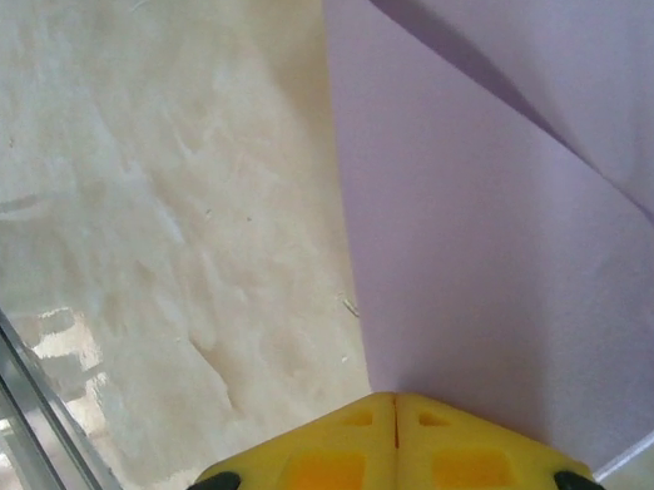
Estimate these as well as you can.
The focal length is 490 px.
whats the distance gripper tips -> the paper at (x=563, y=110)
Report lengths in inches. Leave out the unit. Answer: 2.5
